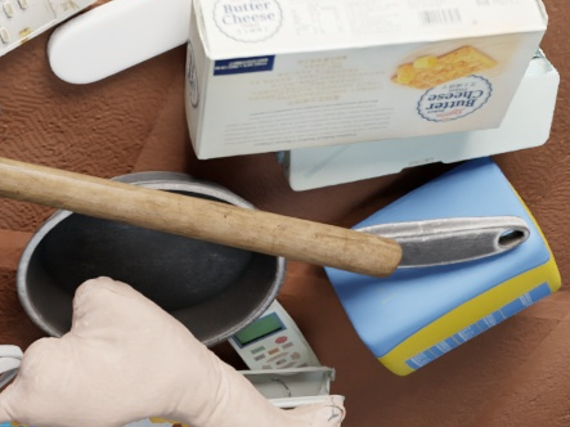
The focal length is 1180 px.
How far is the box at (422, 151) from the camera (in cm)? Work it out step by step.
Edges: (289, 186), (559, 78)
Real size ≈ 20.3 cm
Apparent size = √((559 - 289)² + (186 - 78)²) = 291 px
Distance from the camera = focal length · real size / apparent size = 1180 · 20.3 / 291 = 82.3 cm
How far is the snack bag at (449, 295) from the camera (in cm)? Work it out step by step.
Edges: (349, 320), (534, 216)
Real size ≈ 17.1 cm
Apparent size = √((534 - 349)² + (320 - 216)²) = 212 px
Distance from the camera = focal length · real size / apparent size = 1180 · 17.1 / 212 = 95.2 cm
